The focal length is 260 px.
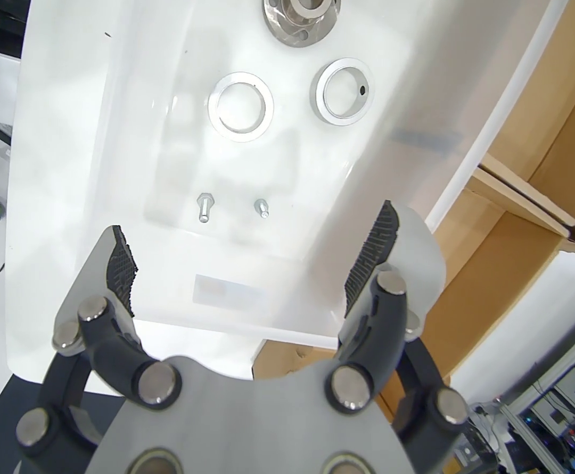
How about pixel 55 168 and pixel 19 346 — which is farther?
pixel 19 346

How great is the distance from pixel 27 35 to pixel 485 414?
11.260 feet

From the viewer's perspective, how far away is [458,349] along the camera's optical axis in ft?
1.127

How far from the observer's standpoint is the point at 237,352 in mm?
339

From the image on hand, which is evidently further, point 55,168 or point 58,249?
point 58,249

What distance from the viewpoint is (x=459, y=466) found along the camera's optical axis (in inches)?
89.04

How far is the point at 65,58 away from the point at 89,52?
0.017 m

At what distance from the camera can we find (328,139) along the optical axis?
0.738 ft

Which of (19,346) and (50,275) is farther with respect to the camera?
(19,346)

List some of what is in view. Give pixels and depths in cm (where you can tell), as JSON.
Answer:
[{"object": "flanged hub", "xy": [302, 6], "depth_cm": 15.0}, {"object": "shallow white tray", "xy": [152, 45], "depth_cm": 15.6}, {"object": "plain ring", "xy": [241, 106]}]

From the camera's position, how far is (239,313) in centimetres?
19.0

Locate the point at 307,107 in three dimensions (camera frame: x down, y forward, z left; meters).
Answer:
(-0.107, 0.206, -0.015)

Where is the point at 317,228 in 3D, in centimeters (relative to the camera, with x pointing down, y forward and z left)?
(-0.8, 26.8, -2.8)

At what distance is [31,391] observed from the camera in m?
0.674

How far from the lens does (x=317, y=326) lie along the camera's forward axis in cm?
21.3

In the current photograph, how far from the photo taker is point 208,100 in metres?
0.183

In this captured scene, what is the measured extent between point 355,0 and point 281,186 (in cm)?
15.6

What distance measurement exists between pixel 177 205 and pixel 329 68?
169 millimetres
